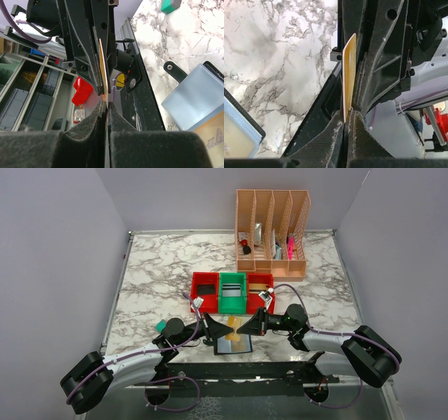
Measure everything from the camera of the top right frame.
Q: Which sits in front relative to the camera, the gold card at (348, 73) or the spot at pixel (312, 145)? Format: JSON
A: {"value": "spot at pixel (312, 145)"}
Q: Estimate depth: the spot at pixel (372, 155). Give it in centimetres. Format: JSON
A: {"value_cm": 8.0}
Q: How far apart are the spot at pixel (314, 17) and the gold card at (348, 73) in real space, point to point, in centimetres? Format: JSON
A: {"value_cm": 40.7}
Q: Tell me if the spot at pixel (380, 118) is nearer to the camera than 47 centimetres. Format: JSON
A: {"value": false}
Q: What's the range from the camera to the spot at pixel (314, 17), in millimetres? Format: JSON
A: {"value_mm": 530}
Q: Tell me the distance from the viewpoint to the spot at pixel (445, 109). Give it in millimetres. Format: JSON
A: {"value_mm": 1460}
